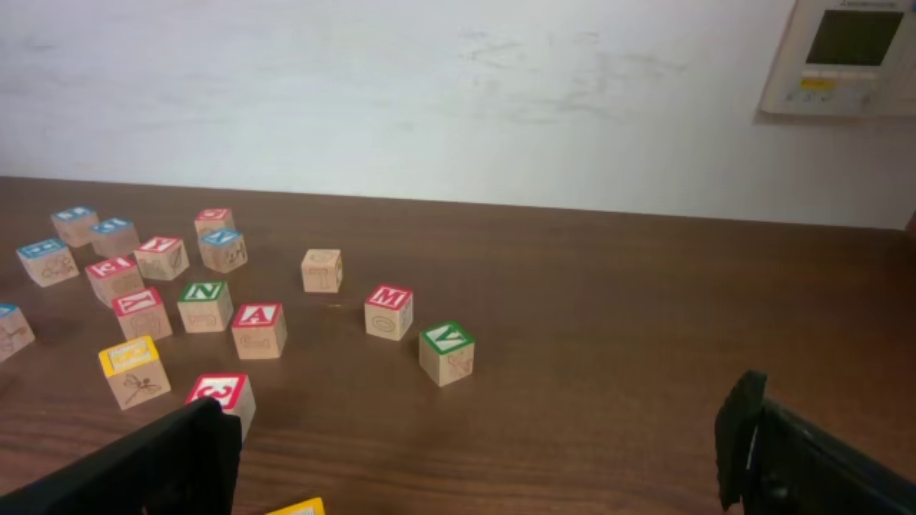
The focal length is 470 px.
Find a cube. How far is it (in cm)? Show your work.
Pixel: (132, 365)
Edges: (123, 344), (145, 400)
Span in pixels = sqrt((145 - 123)^2 + (400 - 344)^2) = 60 px
Actual span ≈ 4.0 cm
Depth = focal length * actual span / span in pixels = 470 * 4.0 / 60 = 31.3 cm
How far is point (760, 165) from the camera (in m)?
0.599
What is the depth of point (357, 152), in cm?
61.3
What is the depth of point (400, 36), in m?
0.541
